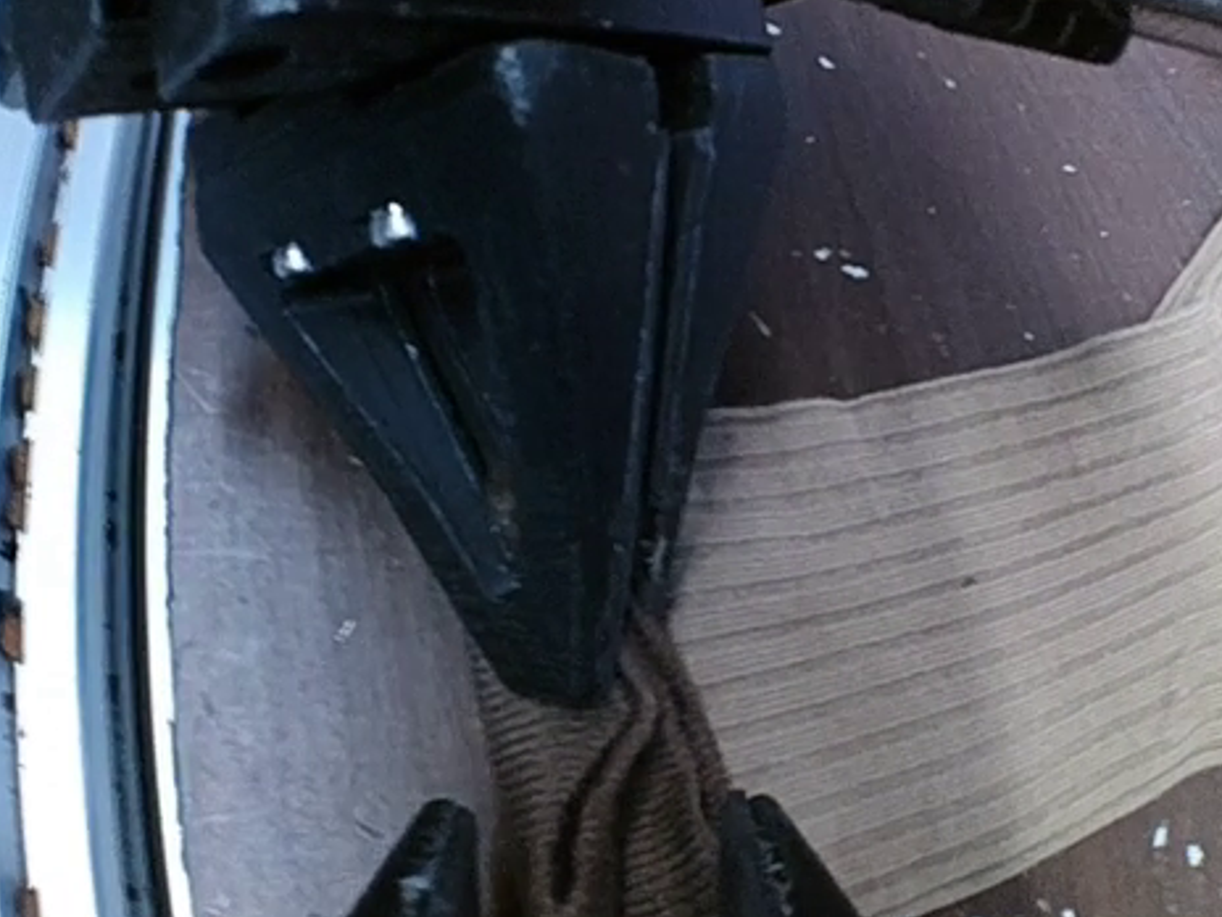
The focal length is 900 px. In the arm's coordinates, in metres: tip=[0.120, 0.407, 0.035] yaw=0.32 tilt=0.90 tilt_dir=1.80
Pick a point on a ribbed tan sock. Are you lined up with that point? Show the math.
Ribbed tan sock: pixel (991, 604)
Where the gripper would land, going straight down: (585, 834)
Gap right in the image ~ 0.067 m
Gap up in the image ~ 0.030 m
Image right, in the arm's axes = (cos(yaw), sin(yaw)) = (cos(0.32), sin(0.32)) = (0.949, 0.315)
Image up, in the arm's axes = (-sin(yaw), cos(yaw)) = (-0.315, 0.949)
Move = gap right * image right + gap up * image up = 0.067 * (0.949, 0.315) + 0.030 * (-0.315, 0.949) = (0.054, 0.050) m
New position = tip + move = (0.120, 0.407) + (0.054, 0.050) = (0.174, 0.457) m
Length of the move = sqrt(0.054**2 + 0.050**2) = 0.074 m
Lined up (within 0.02 m)? 0.074 >= 0.02, so no
